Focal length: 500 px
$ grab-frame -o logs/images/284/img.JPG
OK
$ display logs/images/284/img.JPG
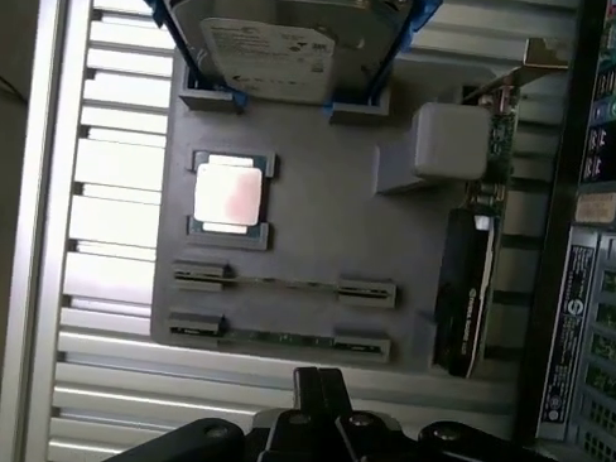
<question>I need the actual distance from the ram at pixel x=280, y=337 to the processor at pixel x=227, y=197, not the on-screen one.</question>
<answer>Straight line: 0.102 metres.</answer>
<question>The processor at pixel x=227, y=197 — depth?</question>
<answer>It's 0.319 metres away.</answer>
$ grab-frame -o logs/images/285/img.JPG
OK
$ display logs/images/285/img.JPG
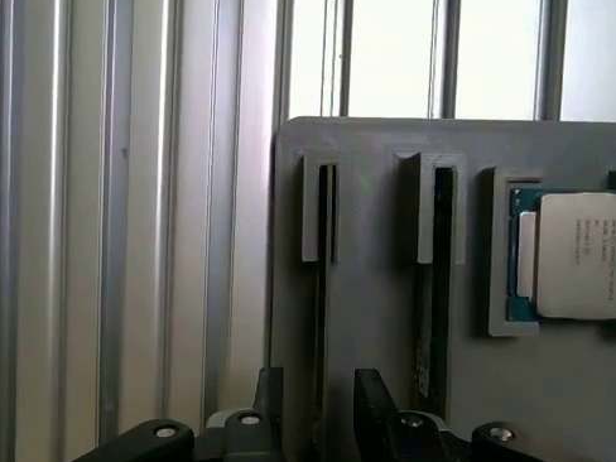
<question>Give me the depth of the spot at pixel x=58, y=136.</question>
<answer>Maybe 0.181 metres.</answer>
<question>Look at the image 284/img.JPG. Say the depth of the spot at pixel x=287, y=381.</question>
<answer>Close to 0.345 metres.</answer>
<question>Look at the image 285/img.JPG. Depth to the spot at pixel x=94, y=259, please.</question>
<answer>I'd say 0.182 metres.</answer>
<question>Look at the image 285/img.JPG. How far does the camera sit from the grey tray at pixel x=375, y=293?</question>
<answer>Approximately 0.181 metres.</answer>
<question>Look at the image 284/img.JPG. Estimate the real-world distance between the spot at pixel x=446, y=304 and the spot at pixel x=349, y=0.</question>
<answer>roughly 0.179 metres</answer>
